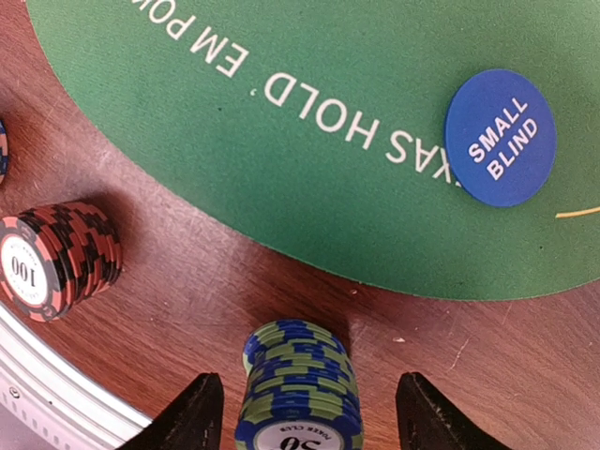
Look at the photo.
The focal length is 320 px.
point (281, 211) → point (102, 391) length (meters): 0.146
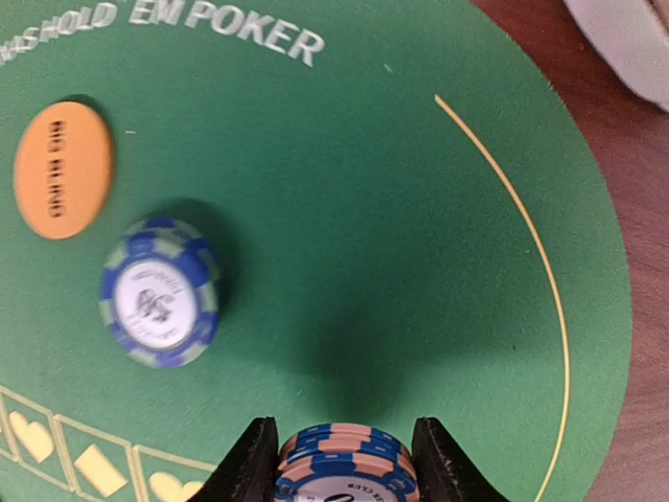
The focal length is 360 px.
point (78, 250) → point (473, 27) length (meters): 0.157
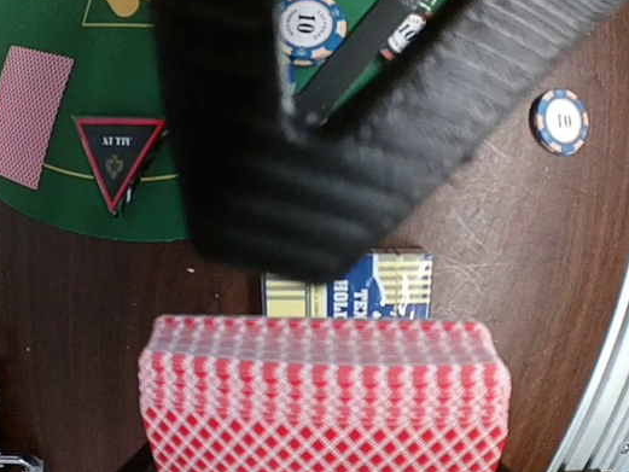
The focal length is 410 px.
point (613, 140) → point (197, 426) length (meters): 0.286
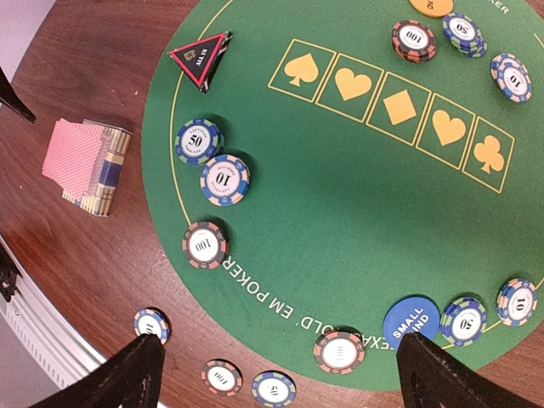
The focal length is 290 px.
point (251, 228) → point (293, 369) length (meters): 0.128
